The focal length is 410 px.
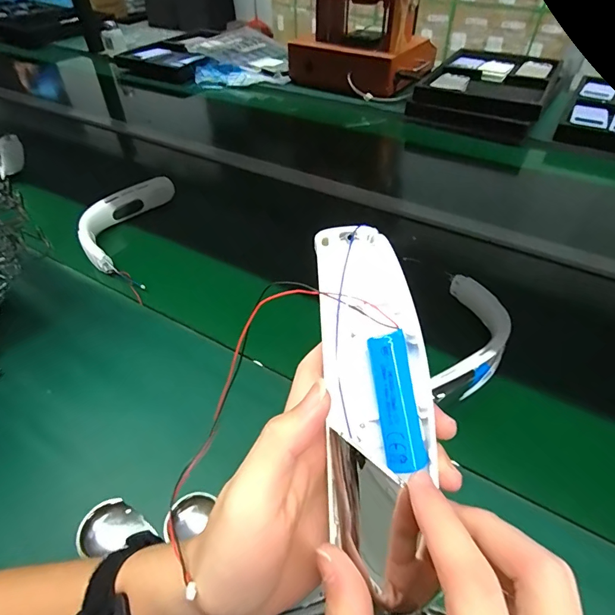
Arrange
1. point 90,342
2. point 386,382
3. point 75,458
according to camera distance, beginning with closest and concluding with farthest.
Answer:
point 386,382
point 75,458
point 90,342

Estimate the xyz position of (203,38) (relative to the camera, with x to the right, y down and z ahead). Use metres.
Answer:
(-0.381, -0.981, 1.504)

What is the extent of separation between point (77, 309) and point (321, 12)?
111.5 centimetres

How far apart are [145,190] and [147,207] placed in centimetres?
3.3

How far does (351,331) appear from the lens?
0.221 metres

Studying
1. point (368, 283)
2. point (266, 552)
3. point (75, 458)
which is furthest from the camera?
point (75, 458)

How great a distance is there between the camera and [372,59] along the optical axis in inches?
46.45

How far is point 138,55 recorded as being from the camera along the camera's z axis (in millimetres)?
1449

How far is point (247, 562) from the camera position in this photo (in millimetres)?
165

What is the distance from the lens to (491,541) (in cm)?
16.4

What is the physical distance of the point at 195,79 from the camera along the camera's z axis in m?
1.317

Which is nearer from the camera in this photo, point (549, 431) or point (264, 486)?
point (264, 486)

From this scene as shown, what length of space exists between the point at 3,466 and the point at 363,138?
1.470m

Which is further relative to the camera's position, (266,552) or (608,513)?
(608,513)

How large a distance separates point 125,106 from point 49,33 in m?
0.480

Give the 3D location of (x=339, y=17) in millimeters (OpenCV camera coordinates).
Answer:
(94, -841, 1194)

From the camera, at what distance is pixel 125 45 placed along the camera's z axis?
1548mm

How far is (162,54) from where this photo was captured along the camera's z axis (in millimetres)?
1450

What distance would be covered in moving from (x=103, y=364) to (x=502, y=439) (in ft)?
2.243

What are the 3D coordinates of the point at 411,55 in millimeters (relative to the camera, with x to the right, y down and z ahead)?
(293, -712, 1164)

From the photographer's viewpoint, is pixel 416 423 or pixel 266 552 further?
pixel 416 423

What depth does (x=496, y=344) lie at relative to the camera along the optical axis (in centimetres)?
46.9

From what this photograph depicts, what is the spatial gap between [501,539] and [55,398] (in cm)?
47.6
